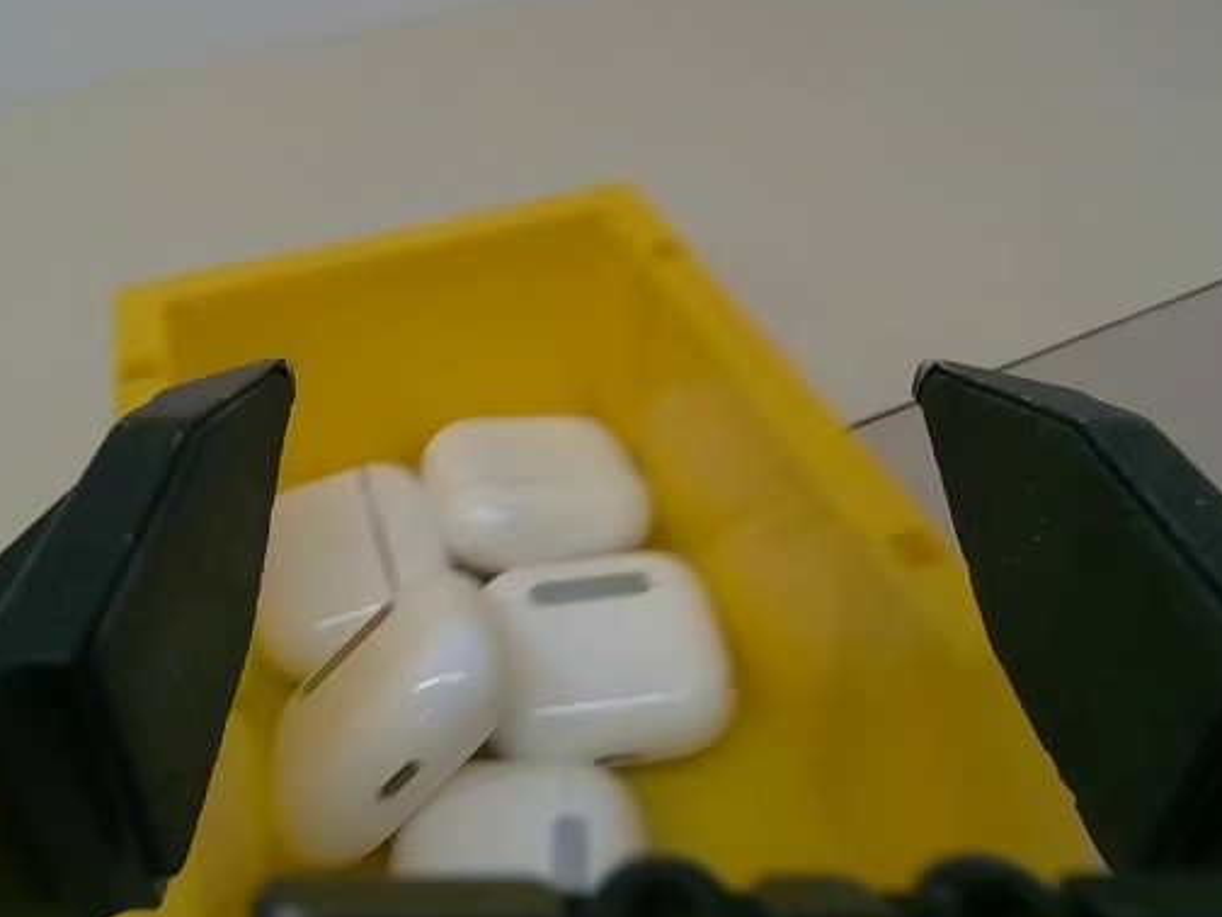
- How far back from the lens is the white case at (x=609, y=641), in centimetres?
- around 18.7 centimetres
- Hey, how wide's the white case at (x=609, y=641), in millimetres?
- around 43 millimetres
